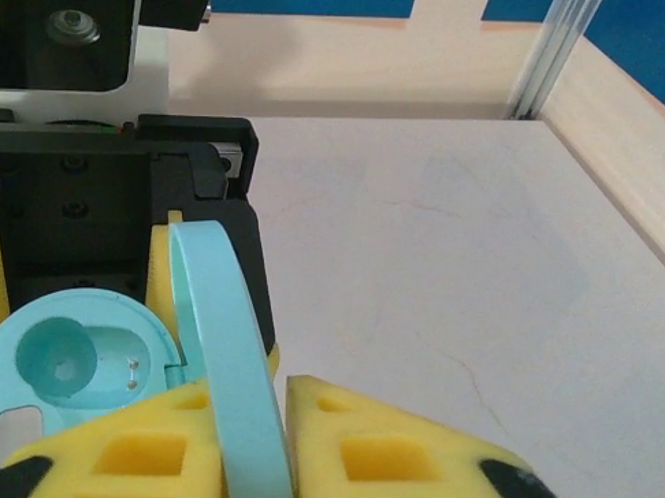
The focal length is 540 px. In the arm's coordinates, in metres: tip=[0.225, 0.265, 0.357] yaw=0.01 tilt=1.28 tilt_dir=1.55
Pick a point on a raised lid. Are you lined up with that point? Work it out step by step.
Raised lid: at (231, 345)
Where the gripper would land if lowered straight down: (263, 400)
Gap right in the picture ≈ -0.007 m
Gap up in the picture ≈ -0.005 m (measured in the arm's xy plane; from this camera angle, the point appears above the landing spot)
Picture right, in the arm's axes = (cos(yaw), sin(yaw)) = (cos(0.01), sin(0.01)) = (1.000, 0.010)
Picture up, in the arm's axes = (-sin(yaw), cos(yaw)) = (-0.010, 1.000)
Move = gap right · picture right + gap up · picture up = -0.007 · (1.000, 0.010) + (-0.005) · (-0.010, 1.000) = (-0.007, -0.005) m
Target = tip + move = (0.225, 0.265) + (-0.007, -0.005) = (0.218, 0.260) m
Distance to move = √((-0.007)² + (-0.005)²) = 0.009 m
Lined up (within 0.02 m)? 0.009 < 0.02, so yes
